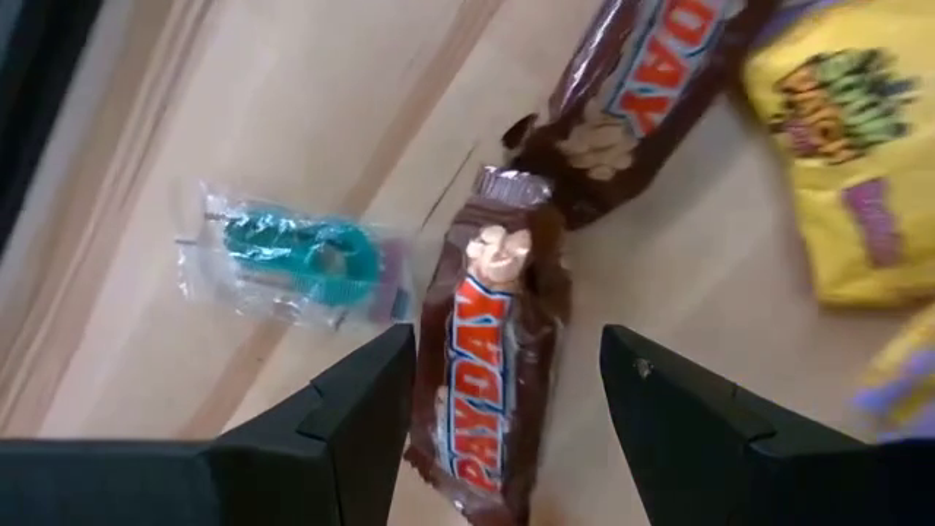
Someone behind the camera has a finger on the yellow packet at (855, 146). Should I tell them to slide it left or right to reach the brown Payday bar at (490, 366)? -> left
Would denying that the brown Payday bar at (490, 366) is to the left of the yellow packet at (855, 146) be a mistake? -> yes
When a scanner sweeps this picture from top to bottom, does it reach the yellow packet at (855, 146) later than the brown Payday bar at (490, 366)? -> no
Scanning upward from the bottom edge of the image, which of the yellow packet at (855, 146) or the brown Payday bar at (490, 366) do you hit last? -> the yellow packet
